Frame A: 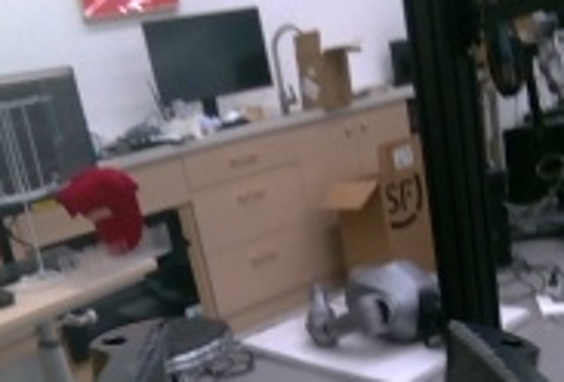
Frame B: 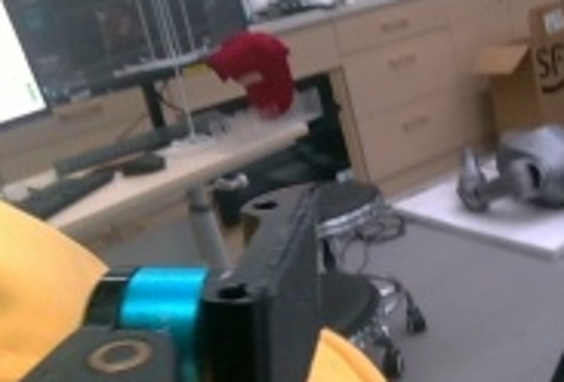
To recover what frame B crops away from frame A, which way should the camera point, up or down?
up
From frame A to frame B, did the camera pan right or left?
left
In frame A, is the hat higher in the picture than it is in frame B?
no
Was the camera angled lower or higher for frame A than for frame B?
higher
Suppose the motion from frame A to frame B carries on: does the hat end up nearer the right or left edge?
right
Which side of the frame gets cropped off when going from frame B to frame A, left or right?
left
